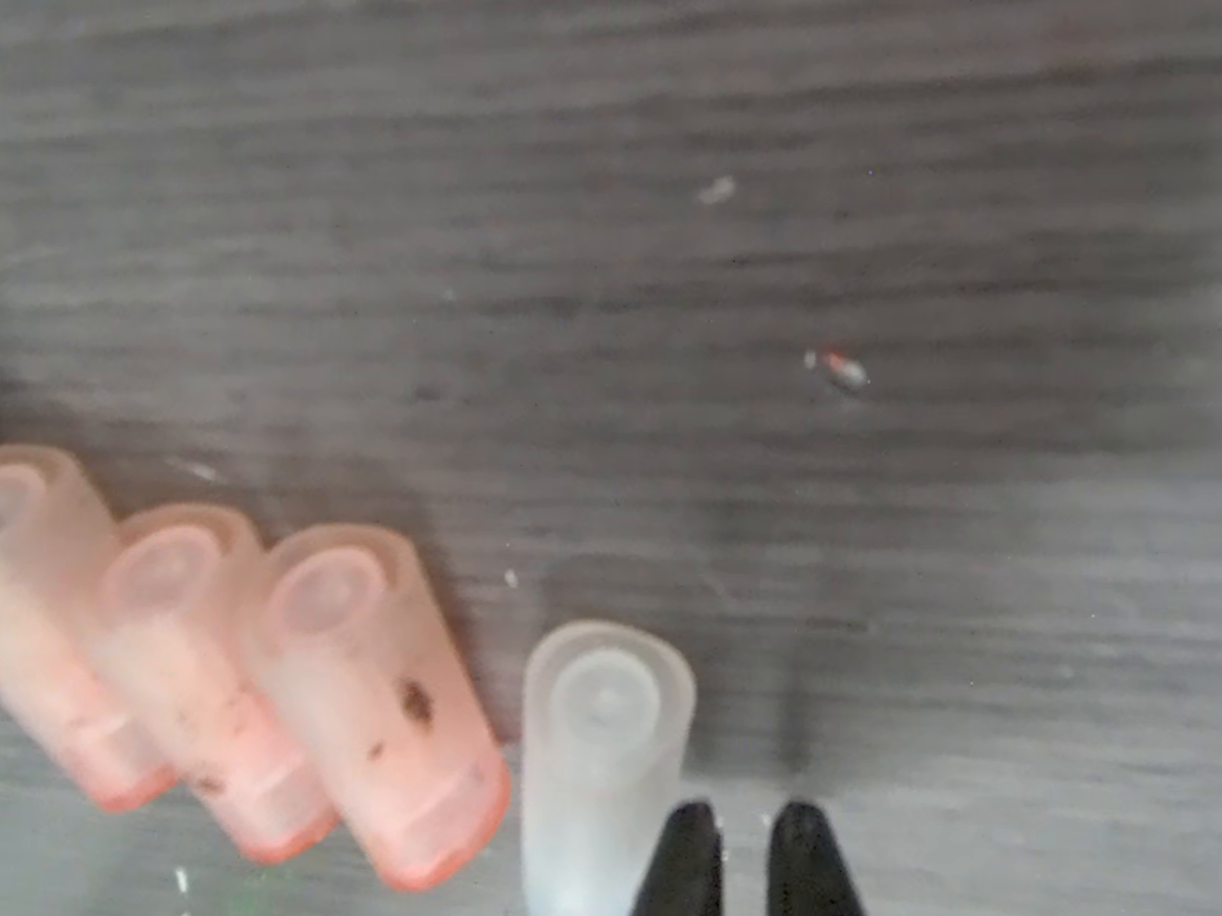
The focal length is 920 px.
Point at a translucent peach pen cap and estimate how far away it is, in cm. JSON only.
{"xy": [341, 635], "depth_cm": 7.8}
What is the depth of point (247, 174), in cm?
6.5
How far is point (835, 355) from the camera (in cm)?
6.5
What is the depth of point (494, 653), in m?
0.095
